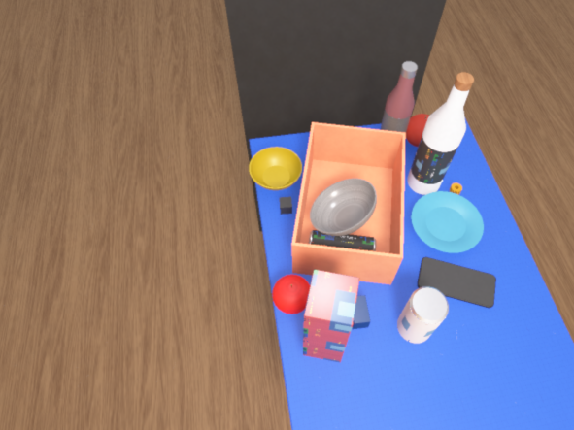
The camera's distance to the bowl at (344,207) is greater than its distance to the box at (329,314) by thirty centimetres.
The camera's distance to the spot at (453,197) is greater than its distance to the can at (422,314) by twenty-five centimetres.
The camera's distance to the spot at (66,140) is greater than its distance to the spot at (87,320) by fifty-one centimetres.
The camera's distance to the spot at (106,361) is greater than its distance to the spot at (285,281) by ninety-two centimetres.
